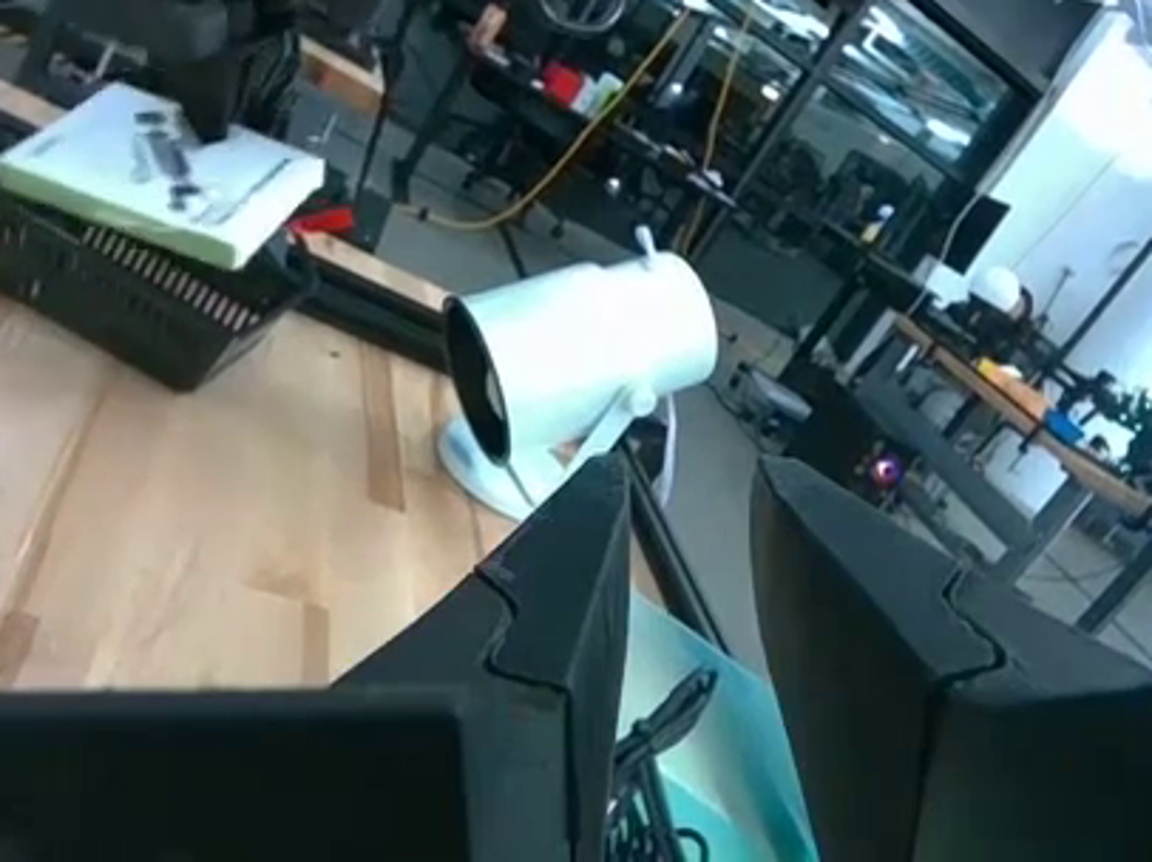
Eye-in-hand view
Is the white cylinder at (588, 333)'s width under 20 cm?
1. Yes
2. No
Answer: 1
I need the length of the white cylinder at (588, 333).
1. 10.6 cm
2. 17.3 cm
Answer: 2
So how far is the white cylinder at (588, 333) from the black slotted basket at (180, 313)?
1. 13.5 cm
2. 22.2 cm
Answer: 2
